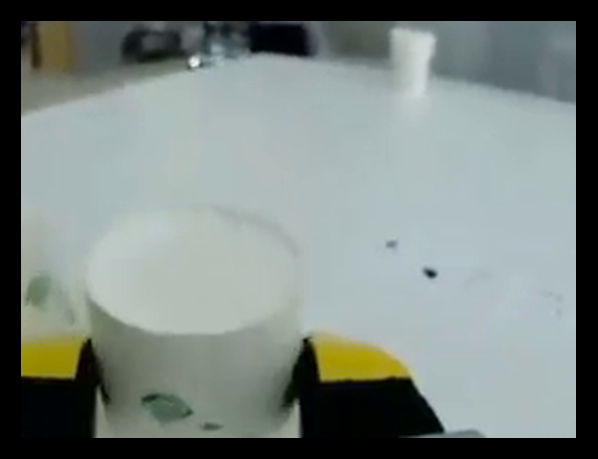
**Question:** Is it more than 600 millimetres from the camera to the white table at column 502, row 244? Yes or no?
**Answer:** No

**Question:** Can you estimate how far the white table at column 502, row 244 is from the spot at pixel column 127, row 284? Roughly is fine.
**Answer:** About 251 millimetres

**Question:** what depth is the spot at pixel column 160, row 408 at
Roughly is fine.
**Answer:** About 89 millimetres

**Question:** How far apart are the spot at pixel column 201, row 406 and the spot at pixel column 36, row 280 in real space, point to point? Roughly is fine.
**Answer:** About 61 millimetres

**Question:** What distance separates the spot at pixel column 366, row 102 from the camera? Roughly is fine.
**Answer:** About 575 millimetres

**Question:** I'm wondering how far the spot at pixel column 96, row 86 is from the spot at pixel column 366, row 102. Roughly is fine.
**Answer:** About 4149 millimetres

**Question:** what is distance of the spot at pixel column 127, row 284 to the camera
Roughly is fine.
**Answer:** About 88 millimetres

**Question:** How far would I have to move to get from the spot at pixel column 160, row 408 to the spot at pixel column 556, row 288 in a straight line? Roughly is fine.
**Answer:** About 232 millimetres

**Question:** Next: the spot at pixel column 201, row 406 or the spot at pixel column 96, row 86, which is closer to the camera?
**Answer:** The spot at pixel column 201, row 406

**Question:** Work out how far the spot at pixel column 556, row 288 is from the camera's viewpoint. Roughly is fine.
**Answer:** About 229 millimetres

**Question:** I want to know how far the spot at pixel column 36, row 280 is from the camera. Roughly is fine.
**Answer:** About 108 millimetres

